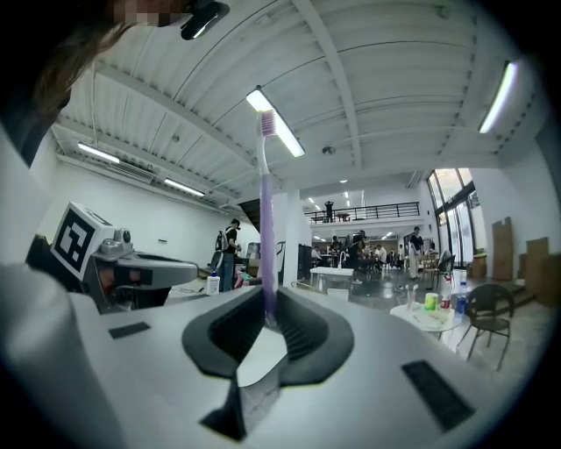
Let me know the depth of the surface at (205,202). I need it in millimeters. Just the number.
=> 4338
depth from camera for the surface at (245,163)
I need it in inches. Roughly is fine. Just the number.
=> 92
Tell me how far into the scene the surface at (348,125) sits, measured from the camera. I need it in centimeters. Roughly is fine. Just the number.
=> 150
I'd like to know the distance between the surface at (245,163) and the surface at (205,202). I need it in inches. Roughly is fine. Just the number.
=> 110
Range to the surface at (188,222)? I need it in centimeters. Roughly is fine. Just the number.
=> 407
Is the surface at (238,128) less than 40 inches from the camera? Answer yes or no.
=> No.
